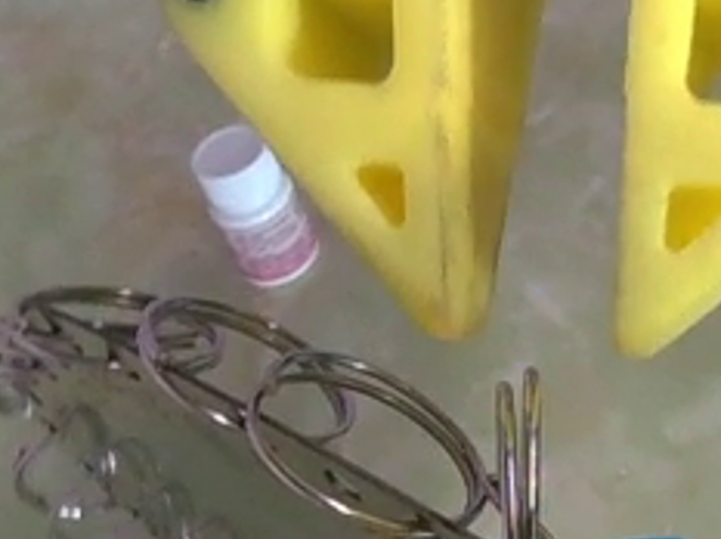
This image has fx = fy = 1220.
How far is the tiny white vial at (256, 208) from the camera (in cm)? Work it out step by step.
True size ≈ 5.7 cm
Opposite edges: (218, 131), (292, 281)
Size in pixels = √((292 − 218)² + (281 − 131)²) = 167 px
Depth = focal length × true size ÷ size in pixels = 1220 × 5.7 ÷ 167 = 41.6 cm
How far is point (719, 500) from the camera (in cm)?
32.0
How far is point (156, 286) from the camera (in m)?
0.423
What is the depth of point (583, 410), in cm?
34.9
